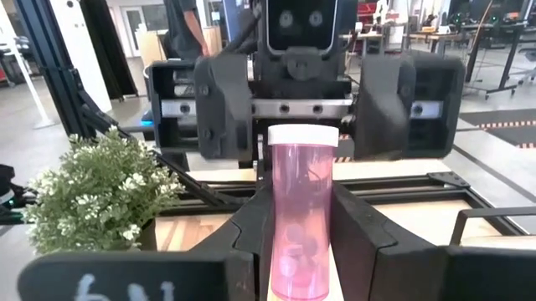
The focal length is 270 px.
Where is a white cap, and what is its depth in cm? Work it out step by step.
Location: (286, 134)
Opposite edges: (268, 134), (338, 135)
Span in the image = √((338 - 268)² + (135 - 134)²) = 70 px
Actual span ≈ 2.5 cm
Depth = focal length × actual span / span in the image = 270 × 2.5 / 70 = 9.6 cm
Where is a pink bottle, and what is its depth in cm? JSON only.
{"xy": [304, 143], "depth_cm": 9.0}
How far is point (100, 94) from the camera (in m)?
3.951
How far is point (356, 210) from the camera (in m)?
0.081
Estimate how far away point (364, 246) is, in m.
0.068
